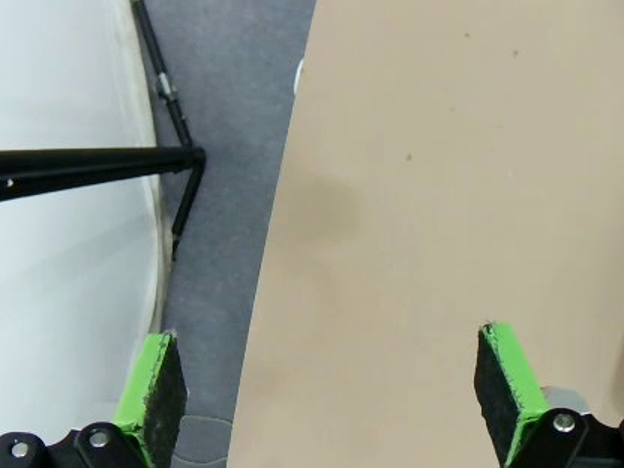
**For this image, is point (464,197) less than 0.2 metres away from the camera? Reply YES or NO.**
NO

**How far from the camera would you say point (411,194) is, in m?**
The depth is 0.339 metres.

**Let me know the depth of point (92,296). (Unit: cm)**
About 106.5 centimetres.

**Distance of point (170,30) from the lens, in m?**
1.310 metres from the camera.

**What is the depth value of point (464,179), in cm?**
About 33.5 centimetres.

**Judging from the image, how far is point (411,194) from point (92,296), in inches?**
approx 35.6 inches

